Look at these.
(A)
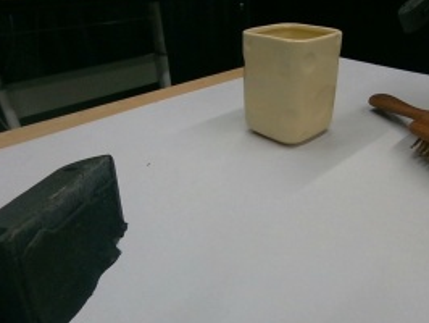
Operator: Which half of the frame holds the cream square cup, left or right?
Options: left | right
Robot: right
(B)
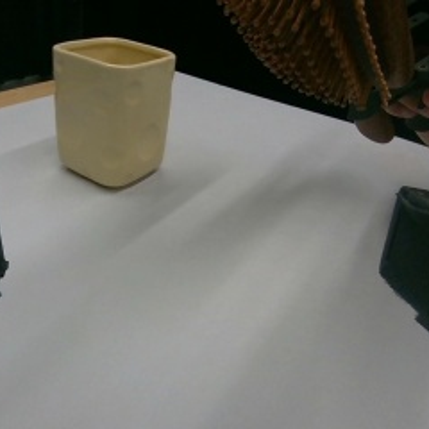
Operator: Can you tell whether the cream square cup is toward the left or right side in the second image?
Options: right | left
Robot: left
